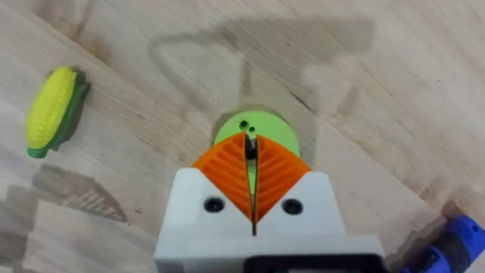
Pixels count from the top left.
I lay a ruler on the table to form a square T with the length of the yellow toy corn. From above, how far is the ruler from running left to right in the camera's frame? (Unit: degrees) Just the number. 30
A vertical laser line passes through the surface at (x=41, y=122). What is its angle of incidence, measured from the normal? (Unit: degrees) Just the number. 6
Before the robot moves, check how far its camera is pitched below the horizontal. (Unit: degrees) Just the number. 73
